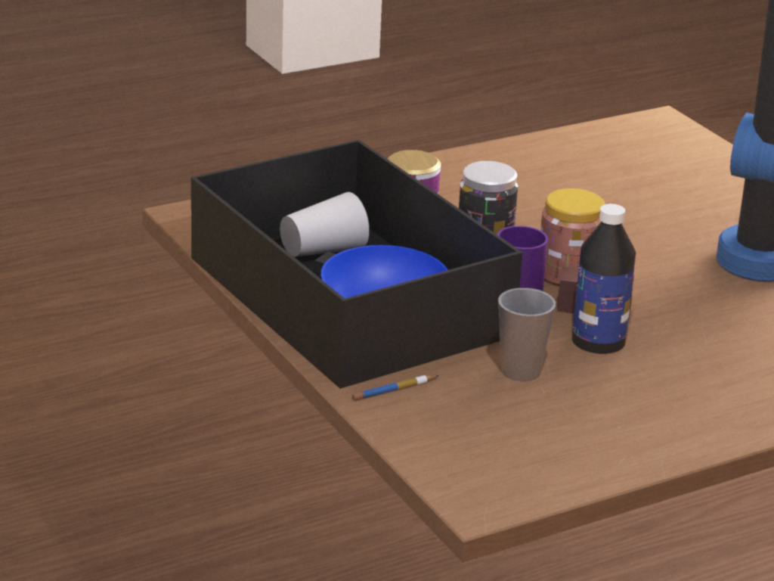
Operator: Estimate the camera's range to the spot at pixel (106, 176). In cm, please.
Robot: Roughly 462 cm
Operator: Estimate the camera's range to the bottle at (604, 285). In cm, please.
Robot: Roughly 238 cm
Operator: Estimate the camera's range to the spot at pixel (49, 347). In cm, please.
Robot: Roughly 391 cm
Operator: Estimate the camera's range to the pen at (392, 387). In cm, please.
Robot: Roughly 232 cm
